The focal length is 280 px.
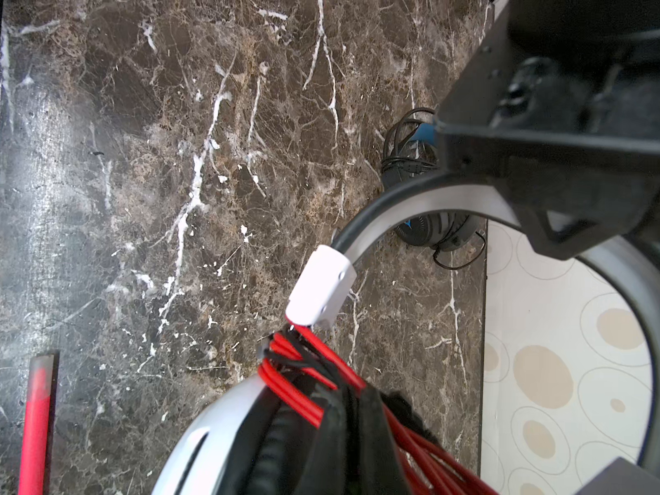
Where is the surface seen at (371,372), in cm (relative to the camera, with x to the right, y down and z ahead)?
(7.0, 18.9, 44.8)

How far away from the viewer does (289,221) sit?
0.39 meters

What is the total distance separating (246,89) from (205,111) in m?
0.06

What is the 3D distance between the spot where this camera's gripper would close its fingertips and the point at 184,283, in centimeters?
30.1

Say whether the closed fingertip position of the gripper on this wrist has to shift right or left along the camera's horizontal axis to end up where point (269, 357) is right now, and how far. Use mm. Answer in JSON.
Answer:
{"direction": "left", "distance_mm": 28}

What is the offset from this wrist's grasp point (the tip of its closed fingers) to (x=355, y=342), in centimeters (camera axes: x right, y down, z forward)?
(3.5, 9.1, 34.1)

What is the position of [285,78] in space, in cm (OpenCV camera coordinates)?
(-5.9, -21.6, 38.5)

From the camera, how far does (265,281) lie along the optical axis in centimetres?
37.7

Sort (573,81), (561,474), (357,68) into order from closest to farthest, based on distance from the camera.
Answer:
(573,81) → (357,68) → (561,474)

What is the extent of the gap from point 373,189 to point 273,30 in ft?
0.81

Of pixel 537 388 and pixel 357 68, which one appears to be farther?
pixel 537 388

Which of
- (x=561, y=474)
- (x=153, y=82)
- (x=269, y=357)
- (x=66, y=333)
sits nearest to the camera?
(x=269, y=357)

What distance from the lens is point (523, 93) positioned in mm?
61

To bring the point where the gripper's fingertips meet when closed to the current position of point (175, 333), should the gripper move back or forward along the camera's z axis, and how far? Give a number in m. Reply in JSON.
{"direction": "forward", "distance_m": 0.242}

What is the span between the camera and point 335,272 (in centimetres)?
12.2

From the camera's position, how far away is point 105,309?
0.31 meters

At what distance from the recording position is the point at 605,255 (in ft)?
0.36

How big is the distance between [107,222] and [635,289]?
414mm

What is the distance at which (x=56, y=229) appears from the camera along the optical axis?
0.970ft

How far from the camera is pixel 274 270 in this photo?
0.38 meters

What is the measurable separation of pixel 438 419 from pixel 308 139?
0.52m

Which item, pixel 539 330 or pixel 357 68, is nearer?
pixel 357 68

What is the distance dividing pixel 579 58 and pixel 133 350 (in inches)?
15.84

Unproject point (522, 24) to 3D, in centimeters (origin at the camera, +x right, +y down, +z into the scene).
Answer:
(4.8, -5.2, 6.5)

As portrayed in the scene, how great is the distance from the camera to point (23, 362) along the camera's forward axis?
0.29 m

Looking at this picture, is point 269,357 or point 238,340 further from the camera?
point 238,340

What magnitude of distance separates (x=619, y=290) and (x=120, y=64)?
449mm
